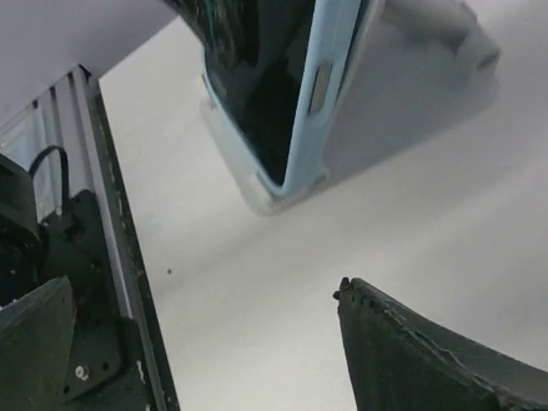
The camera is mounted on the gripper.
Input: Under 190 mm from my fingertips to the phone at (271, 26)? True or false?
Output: true
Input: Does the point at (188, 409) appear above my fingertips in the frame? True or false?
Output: false
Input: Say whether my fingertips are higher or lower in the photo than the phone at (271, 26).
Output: lower
